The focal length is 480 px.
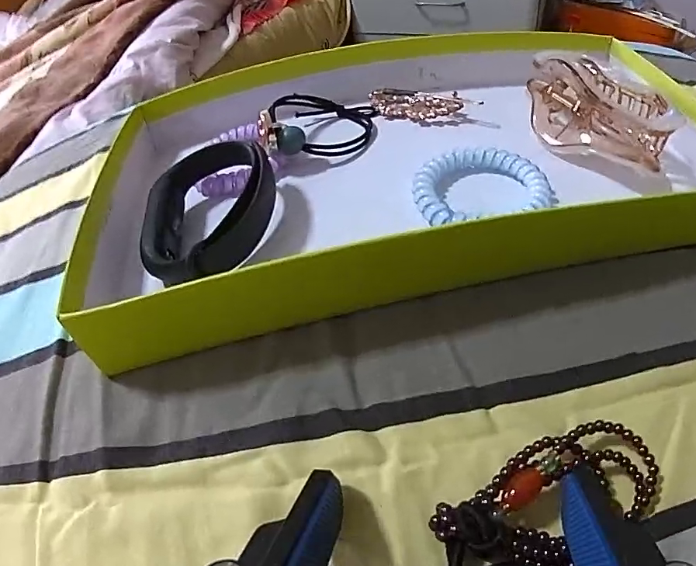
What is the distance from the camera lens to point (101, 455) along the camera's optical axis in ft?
0.448

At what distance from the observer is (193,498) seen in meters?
0.124

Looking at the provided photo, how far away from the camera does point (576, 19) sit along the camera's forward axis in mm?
937

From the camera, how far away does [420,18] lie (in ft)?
2.870

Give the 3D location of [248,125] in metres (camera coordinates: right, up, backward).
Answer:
(-0.053, 0.081, -0.235)

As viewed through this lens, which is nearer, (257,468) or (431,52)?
(257,468)

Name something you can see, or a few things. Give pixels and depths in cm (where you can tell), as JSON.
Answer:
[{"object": "lime-green tray", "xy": [424, 281], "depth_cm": 14.9}, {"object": "brown bead bracelet", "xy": [538, 550]}, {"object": "blue coil tie", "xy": [482, 195]}, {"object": "black band", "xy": [209, 218]}]

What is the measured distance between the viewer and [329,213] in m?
0.188

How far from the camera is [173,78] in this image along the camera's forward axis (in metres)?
0.568

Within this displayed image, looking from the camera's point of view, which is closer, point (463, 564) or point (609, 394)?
point (463, 564)

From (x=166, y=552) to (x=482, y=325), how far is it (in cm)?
11.9

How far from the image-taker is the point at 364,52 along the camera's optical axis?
0.768 feet

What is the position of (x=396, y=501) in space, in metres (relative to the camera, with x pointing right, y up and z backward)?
(0.011, -0.056, -0.115)

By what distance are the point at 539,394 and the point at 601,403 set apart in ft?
0.064

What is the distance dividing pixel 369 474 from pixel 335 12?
987mm

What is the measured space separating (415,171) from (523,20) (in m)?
0.816

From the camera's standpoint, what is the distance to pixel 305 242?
179mm

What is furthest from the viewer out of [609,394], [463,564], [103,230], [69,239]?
[69,239]
